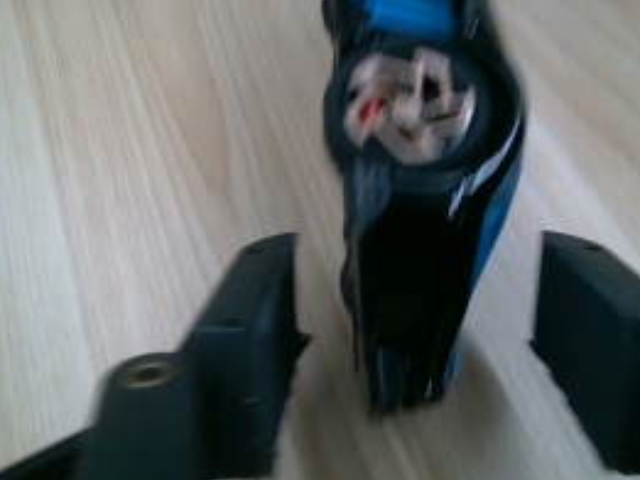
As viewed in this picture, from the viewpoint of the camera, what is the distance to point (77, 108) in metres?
0.15

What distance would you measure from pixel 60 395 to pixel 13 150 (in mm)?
67

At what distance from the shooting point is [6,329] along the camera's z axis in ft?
0.41

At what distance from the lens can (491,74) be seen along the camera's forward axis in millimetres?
79

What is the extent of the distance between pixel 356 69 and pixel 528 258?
0.243ft

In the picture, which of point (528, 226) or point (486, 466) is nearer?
point (486, 466)

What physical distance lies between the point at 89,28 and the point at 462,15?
0.12m

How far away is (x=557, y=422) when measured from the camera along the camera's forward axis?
11.2 cm

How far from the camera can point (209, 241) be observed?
13.3 cm

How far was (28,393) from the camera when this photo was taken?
0.387ft

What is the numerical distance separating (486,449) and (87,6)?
0.17 meters

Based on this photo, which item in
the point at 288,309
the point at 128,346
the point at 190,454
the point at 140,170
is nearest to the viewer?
the point at 190,454

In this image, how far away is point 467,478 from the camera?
107 mm

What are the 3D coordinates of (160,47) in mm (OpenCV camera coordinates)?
(-46, -57, 161)

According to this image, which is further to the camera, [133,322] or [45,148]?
[45,148]

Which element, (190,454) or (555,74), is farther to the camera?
(555,74)

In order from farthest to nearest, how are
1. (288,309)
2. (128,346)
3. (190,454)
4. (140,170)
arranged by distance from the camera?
(140,170) → (128,346) → (288,309) → (190,454)

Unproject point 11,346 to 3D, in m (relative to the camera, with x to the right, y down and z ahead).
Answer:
(-0.067, 0.023, 0.123)

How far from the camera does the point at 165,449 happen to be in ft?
0.18

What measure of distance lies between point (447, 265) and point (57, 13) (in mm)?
151

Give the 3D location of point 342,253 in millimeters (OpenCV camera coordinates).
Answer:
(6, 3, 131)

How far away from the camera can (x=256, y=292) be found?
78mm

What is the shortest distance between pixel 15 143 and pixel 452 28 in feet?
0.39
